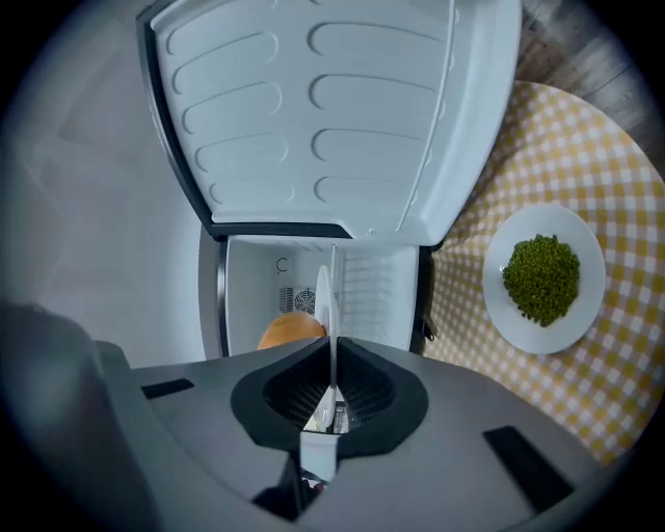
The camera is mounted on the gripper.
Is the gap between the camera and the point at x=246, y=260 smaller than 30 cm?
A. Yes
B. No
B.
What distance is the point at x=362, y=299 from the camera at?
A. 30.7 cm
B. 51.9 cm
B.
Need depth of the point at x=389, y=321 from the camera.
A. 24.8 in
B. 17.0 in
B.
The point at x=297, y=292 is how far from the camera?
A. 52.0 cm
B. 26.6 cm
A.
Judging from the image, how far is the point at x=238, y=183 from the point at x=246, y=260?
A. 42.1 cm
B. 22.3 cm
B.
